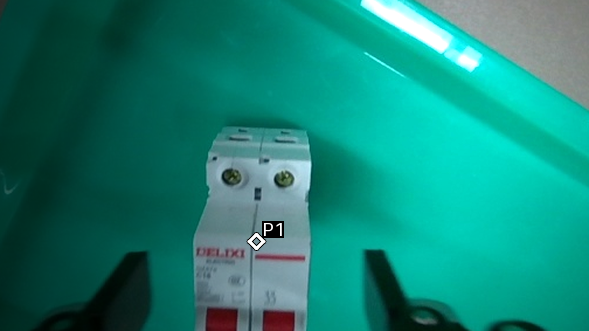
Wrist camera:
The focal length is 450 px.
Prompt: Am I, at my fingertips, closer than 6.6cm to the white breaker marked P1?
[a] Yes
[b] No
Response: [a] Yes

